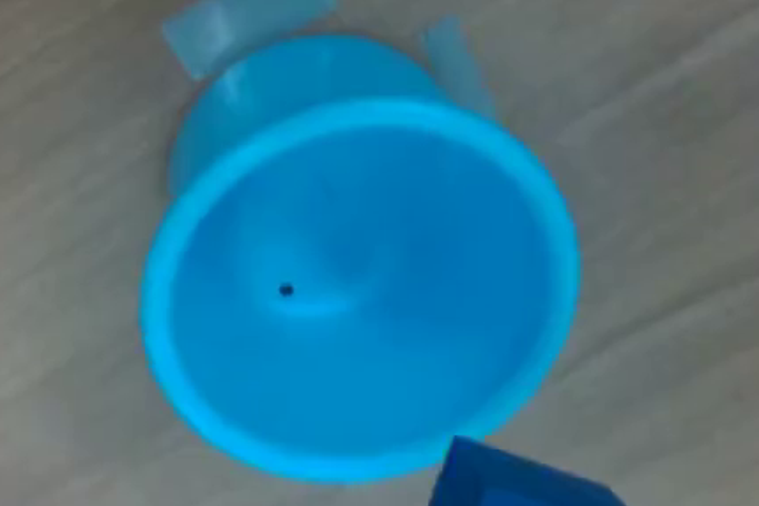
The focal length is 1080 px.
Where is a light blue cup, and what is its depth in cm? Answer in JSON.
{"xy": [360, 291], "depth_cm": 32.1}
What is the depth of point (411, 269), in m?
0.311
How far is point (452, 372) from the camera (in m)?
0.280
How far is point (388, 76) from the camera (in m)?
0.247
